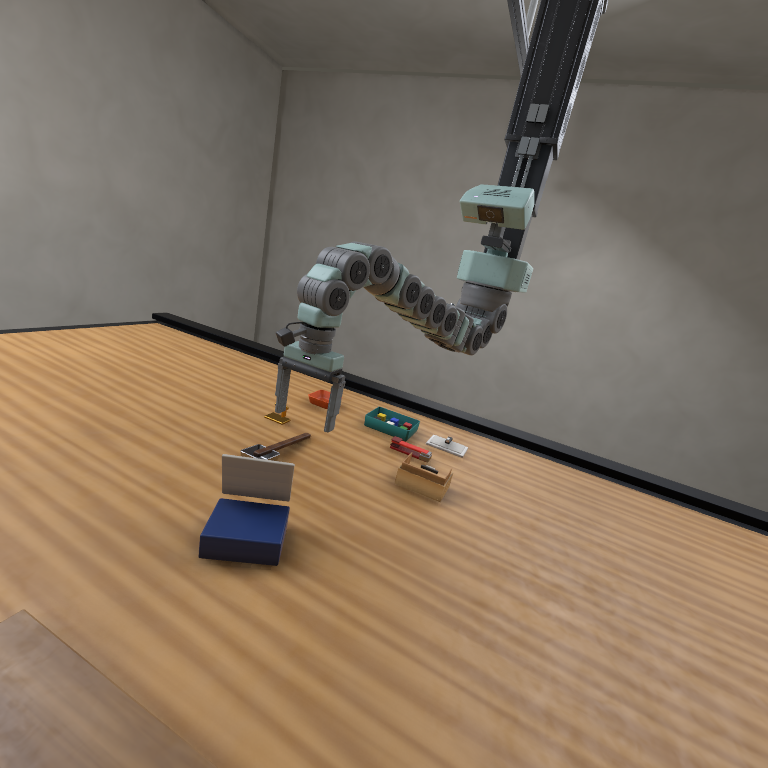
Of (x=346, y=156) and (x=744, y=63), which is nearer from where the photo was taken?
(x=744, y=63)

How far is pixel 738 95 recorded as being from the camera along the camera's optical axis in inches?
120.21

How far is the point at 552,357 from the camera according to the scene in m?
3.958

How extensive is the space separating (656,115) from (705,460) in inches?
118.71

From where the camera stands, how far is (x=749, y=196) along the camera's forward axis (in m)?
3.143

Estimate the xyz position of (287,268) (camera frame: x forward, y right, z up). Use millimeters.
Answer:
(4982, -1214, 1453)

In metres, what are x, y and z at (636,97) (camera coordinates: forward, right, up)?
(3.298, 2.103, 2.386)

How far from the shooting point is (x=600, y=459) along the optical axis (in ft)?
5.103

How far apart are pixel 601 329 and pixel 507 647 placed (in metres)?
3.679

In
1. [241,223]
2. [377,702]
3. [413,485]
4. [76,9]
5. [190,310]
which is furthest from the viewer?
[241,223]

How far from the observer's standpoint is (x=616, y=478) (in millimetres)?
1486

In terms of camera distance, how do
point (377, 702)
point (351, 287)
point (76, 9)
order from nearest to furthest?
1. point (377, 702)
2. point (351, 287)
3. point (76, 9)

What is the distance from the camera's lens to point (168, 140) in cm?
347.0

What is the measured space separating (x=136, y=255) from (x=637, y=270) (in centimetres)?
446.4

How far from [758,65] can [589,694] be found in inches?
159.10

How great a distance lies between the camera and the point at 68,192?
292.4cm

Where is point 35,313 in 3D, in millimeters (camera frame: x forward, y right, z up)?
(2965, -2609, 528)

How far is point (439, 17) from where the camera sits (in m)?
2.920

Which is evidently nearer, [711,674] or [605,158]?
[711,674]

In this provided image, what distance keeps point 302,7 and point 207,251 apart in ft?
7.413

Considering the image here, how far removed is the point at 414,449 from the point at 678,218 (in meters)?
3.527

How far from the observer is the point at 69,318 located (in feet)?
10.446

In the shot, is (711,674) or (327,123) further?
(327,123)
